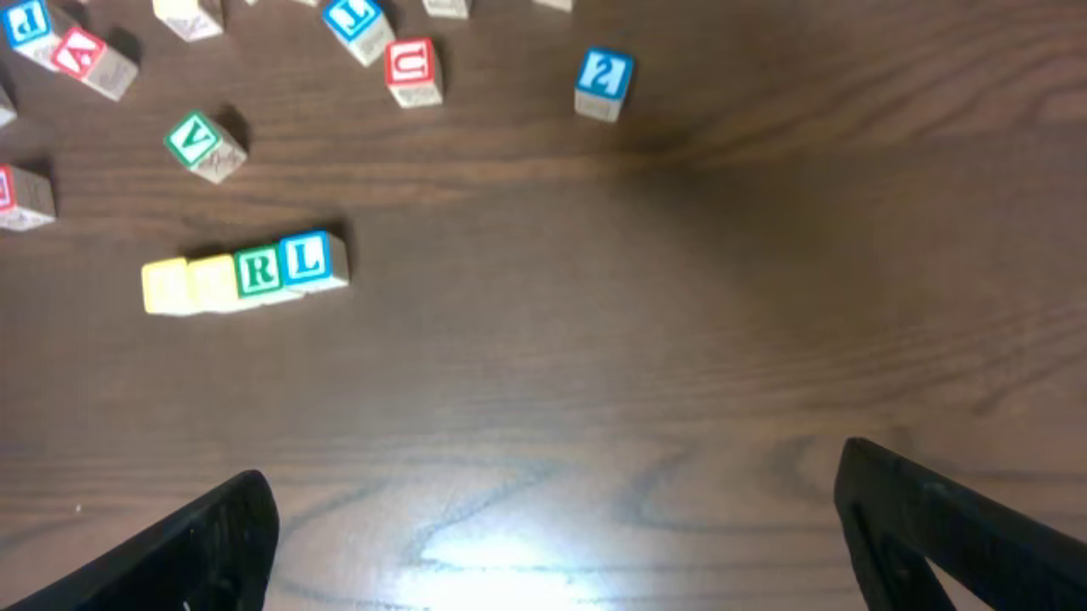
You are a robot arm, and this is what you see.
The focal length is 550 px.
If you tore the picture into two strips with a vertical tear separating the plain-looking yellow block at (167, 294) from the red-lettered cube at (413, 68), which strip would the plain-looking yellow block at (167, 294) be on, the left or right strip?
Left
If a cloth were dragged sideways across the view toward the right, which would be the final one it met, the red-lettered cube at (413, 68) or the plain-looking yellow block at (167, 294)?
The red-lettered cube
